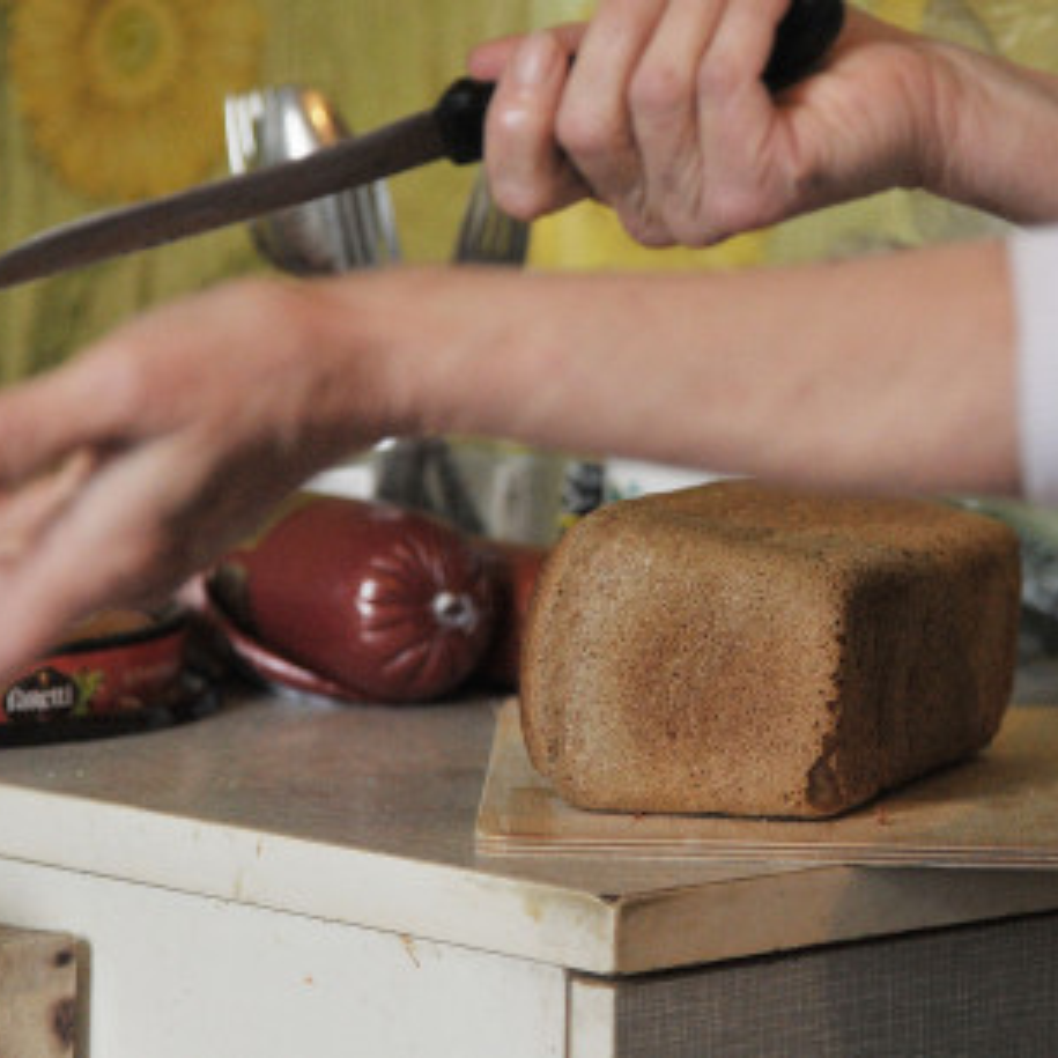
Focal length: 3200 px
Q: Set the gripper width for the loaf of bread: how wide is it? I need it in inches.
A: 4.3
